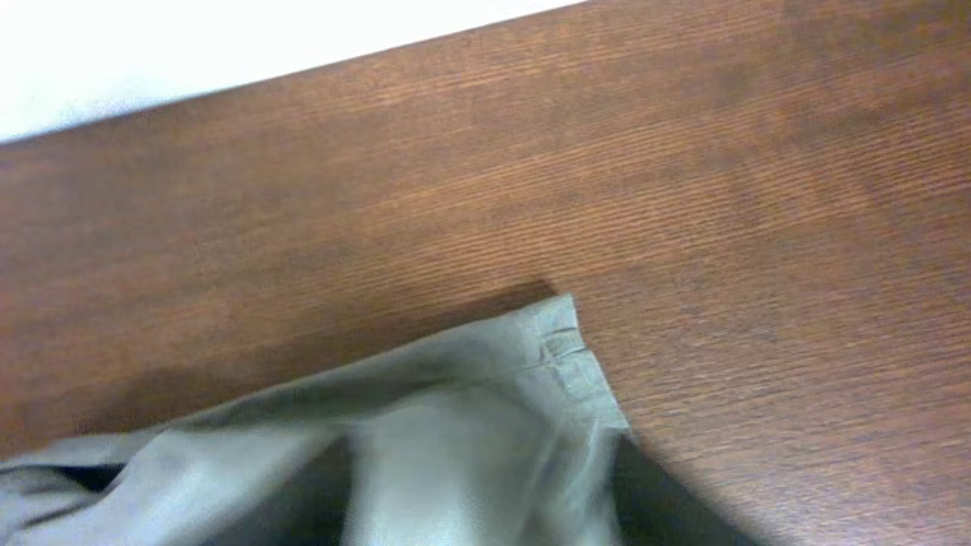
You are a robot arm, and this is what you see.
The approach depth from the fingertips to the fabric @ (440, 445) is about 8.8 cm.
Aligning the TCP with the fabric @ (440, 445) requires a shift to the left.
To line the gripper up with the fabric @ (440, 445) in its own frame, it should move 1.8 cm left and 8.3 cm down.
